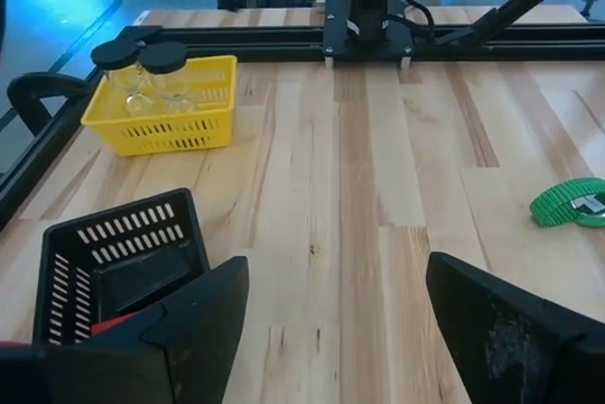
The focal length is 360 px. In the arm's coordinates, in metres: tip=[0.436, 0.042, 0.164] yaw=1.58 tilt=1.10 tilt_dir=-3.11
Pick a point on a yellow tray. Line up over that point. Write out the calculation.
Yellow tray: at (163, 107)
Going straight down, the gripper lands: below the picture
Offset right in the picture ≈ -0.178 m
Offset up in the picture ≈ 0.291 m
Picture right, in the arm's axes = (cos(yaw), sin(yaw)) = (cos(1.58), sin(1.58)) = (-0.009, 1.000)
Picture up, in the arm's axes = (-sin(yaw), cos(yaw)) = (-1.000, -0.009)
Move = offset right * picture right + offset up * picture up = -0.178 * (-0.009, 1.000) + 0.291 * (-1.000, -0.009) = (-0.289, -0.181) m
Target = tip + move = (0.436, 0.042) + (-0.289, -0.181) = (0.147, -0.139) m
Length of the move = sqrt((-0.289)^2 + (-0.181)^2) = 0.341 m
Lined up before the move (within 0.02 m)? 0.341 >= 0.02, so no
